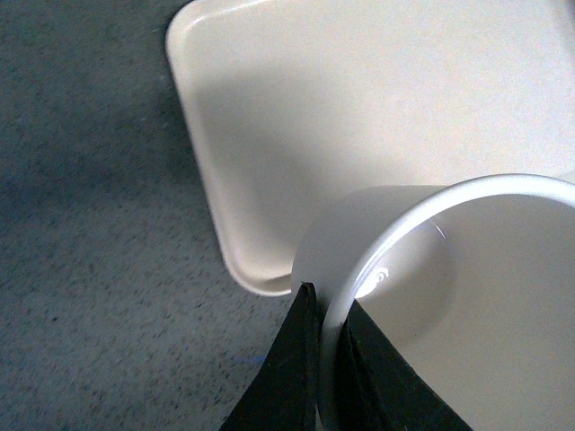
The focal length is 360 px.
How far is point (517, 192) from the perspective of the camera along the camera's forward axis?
8.0 centimetres

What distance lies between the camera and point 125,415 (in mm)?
227

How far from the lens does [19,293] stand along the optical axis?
0.23 metres

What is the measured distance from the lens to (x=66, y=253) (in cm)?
23.8

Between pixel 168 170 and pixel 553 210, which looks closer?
pixel 553 210

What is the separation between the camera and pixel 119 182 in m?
0.25

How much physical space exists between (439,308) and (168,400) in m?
0.18

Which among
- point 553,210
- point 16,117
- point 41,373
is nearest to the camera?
point 553,210

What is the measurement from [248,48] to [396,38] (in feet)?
0.37

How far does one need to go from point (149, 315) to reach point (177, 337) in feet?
0.08

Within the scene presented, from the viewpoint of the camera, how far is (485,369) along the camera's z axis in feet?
0.45

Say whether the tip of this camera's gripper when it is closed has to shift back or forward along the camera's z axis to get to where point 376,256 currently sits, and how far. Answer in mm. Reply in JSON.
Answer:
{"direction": "back", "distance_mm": 25}

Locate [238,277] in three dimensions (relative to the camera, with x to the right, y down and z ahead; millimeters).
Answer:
(-32, 37, 235)

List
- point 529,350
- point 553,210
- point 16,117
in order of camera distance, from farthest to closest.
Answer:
point 16,117, point 529,350, point 553,210

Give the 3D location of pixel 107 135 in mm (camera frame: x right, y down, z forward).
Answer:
(-126, -60, 250)

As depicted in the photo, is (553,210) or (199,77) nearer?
(553,210)

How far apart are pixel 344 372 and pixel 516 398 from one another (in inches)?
3.51

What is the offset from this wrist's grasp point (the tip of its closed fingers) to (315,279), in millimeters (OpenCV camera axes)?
(-1, -4, 3)

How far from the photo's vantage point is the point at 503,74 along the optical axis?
0.880 feet

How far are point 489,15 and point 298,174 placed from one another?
0.20m

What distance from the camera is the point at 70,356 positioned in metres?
0.23

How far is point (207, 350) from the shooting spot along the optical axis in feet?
0.77

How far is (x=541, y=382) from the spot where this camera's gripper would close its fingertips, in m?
0.09

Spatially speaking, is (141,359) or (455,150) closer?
(141,359)

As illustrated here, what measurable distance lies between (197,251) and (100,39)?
0.17 m

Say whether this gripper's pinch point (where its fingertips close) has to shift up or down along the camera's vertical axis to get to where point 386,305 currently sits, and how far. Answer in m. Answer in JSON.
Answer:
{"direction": "down", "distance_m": 0.020}

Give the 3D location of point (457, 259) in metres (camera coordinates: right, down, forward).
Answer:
(0.079, 0.018, 0.166)
